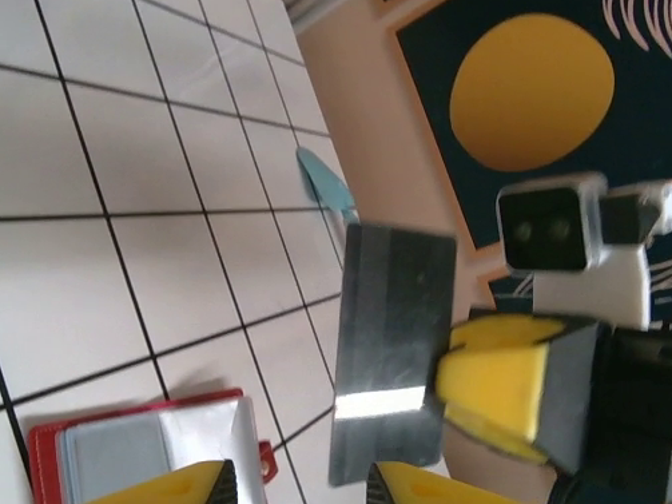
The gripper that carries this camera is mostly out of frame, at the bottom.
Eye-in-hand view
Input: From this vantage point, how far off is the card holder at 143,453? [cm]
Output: 31.5 centimetres.
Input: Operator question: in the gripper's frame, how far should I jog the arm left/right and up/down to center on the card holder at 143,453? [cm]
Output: Left 9.3 centimetres / down 15.4 centimetres.
